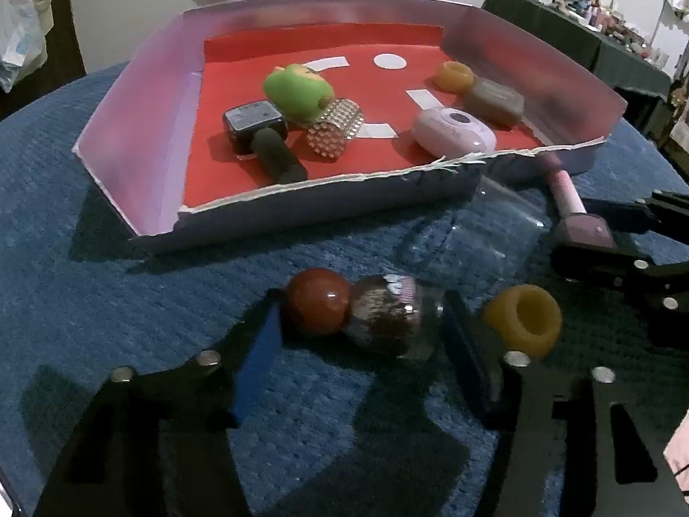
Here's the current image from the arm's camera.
Input: What does the gold studded cylinder @ (x=339, y=122) measure lengthwise? Measure in inches.
Output: 1.5 inches
Input: Is the gold studded cylinder @ (x=339, y=122)'s width bigger than 1.7 inches? Answer yes or no.
Output: no
